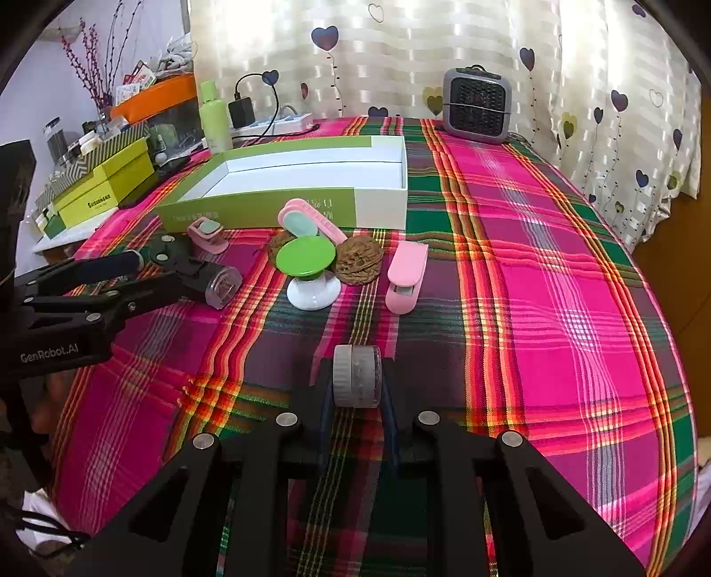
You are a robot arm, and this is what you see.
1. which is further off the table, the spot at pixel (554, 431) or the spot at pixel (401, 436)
The spot at pixel (401, 436).
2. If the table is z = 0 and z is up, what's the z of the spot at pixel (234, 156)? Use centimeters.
~2.7 centimeters.
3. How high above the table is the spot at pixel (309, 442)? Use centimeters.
~4.2 centimeters.
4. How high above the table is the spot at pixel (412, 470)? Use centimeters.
~4.0 centimeters.
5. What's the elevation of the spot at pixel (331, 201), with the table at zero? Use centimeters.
~2.5 centimeters.
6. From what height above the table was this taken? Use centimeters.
~12.1 centimeters.
